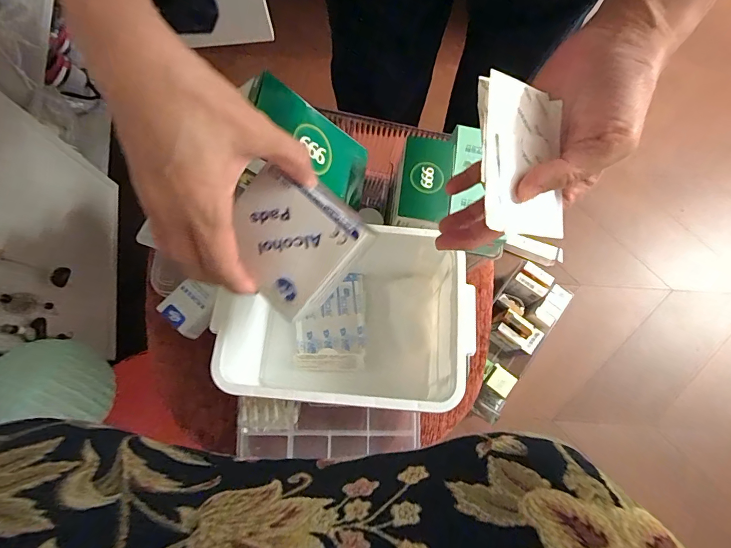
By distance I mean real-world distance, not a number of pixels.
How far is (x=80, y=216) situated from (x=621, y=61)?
88.2cm

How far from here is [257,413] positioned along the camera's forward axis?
44.5 cm

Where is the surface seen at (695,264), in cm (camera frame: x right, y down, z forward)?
(96.5, -2.8, 113.8)

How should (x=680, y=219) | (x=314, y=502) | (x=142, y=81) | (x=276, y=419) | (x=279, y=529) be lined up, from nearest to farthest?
1. (x=142, y=81)
2. (x=279, y=529)
3. (x=314, y=502)
4. (x=276, y=419)
5. (x=680, y=219)

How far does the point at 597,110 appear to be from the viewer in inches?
8.65

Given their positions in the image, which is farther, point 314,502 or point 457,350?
point 457,350

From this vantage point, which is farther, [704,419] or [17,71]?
[704,419]

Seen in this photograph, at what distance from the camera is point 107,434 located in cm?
29.9

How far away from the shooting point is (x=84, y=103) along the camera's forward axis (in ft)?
2.960

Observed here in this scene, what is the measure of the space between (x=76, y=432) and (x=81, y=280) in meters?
0.535

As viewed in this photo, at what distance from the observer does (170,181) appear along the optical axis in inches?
8.08

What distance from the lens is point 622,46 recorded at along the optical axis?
8.70 inches

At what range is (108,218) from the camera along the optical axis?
85.6 cm

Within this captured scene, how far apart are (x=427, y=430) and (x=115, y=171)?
930mm

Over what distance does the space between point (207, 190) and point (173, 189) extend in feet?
0.056

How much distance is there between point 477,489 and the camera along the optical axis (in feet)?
0.775

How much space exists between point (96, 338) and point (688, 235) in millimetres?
1596

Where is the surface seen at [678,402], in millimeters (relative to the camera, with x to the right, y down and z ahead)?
(811, 333, 1006)

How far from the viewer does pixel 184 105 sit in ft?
0.648

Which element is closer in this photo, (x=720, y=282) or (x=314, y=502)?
(x=314, y=502)

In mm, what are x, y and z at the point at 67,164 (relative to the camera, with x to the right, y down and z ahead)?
(-578, -213, 754)

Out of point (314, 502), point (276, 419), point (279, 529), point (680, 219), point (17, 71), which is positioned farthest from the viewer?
point (680, 219)

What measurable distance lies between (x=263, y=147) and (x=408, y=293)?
0.932 feet
